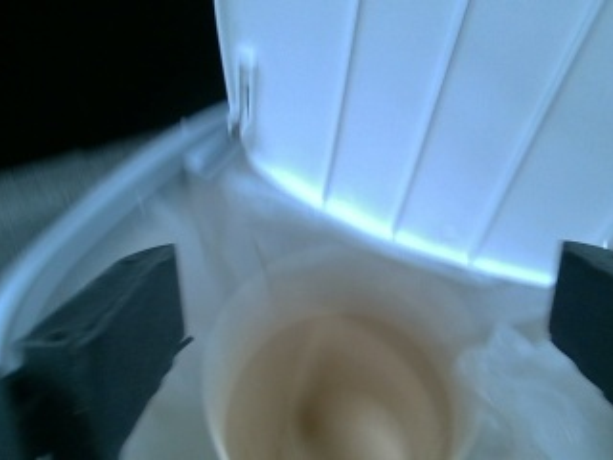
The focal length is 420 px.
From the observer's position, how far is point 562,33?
0.371 ft

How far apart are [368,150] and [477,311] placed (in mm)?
84

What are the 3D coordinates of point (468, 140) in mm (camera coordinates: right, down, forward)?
(56, -31, 140)

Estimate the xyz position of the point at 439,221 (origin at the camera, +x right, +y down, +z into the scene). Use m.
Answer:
(0.052, -0.003, 0.159)

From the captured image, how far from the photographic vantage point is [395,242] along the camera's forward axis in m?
0.169

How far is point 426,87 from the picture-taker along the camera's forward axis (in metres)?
0.137

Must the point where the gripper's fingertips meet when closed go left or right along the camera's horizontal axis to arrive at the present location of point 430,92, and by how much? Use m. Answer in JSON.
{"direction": "right", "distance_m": 0.027}

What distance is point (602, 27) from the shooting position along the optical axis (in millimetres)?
109

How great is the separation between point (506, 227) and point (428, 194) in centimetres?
3.1

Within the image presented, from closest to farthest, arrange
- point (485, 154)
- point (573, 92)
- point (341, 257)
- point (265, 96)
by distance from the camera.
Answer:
1. point (573, 92)
2. point (485, 154)
3. point (265, 96)
4. point (341, 257)

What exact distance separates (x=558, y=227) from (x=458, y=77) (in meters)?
0.062

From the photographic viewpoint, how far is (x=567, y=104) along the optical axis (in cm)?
12.1

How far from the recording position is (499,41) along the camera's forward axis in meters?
0.121

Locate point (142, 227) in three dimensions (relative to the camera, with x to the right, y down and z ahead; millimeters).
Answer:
(-63, -1, 163)

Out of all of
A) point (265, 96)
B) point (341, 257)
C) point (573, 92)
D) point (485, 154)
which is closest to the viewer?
point (573, 92)

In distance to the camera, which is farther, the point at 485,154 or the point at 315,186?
the point at 315,186

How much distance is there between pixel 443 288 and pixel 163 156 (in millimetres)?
127

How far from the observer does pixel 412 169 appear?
15.4 centimetres

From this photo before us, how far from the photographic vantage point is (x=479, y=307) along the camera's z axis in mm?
173

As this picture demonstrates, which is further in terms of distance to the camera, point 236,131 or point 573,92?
point 236,131

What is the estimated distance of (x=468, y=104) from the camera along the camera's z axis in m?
0.134

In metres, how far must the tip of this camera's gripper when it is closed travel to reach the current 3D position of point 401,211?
0.059

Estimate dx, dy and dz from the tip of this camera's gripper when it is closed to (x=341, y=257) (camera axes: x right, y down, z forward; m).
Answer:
(0.003, 0.005, 0.090)

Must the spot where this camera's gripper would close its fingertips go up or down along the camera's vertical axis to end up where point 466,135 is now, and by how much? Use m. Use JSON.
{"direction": "up", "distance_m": 0.041}

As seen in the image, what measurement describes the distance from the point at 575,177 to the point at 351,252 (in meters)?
0.096

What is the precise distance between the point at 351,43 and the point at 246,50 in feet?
0.137

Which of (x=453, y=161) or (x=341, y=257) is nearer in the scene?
(x=453, y=161)
